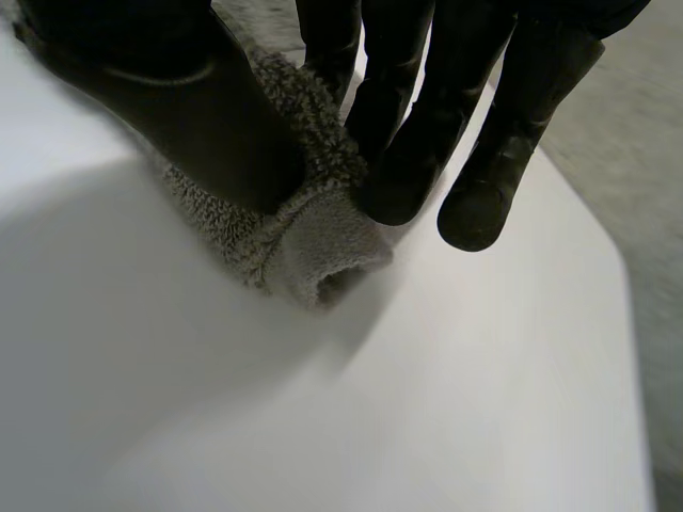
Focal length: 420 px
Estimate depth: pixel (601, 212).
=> 22.9 inches
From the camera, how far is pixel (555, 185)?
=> 21.0 inches
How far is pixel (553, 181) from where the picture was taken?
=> 21.0 inches
